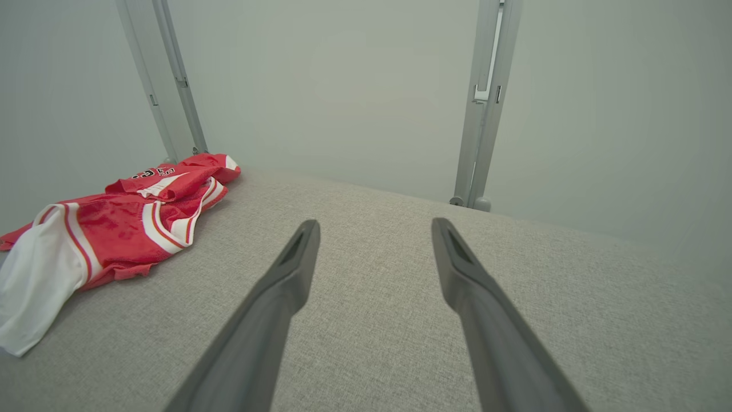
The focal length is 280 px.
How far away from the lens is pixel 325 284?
27.0 cm

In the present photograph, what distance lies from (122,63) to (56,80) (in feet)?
0.630

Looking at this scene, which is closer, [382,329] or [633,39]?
[382,329]

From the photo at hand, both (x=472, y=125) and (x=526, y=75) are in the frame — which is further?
(x=472, y=125)

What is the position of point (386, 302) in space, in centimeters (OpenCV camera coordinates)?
(1.9, 8.7, 24.9)

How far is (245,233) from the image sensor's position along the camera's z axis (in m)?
0.352

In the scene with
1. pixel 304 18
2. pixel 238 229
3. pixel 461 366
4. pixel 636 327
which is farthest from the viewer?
pixel 304 18

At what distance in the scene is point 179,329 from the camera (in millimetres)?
237

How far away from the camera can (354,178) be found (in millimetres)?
838

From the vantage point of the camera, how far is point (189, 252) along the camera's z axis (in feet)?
1.065

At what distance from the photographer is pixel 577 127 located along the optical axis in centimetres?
55.1

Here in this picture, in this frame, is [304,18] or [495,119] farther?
[304,18]

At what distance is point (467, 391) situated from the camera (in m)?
0.184

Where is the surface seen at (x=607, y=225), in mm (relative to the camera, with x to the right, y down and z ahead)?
(527, 45, 598)

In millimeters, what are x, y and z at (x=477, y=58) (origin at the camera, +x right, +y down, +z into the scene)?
(231, -300, 574)

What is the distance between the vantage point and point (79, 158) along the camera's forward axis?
0.793 metres

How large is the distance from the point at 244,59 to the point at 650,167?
102.4 cm

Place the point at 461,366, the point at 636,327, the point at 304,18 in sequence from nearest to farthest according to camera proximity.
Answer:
1. the point at 461,366
2. the point at 636,327
3. the point at 304,18

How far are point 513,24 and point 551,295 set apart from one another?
1.705 ft

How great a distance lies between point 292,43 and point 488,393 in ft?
2.787

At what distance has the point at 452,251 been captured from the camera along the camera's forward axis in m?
0.088

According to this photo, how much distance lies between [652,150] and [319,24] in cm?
75.6

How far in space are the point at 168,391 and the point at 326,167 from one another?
0.722 metres
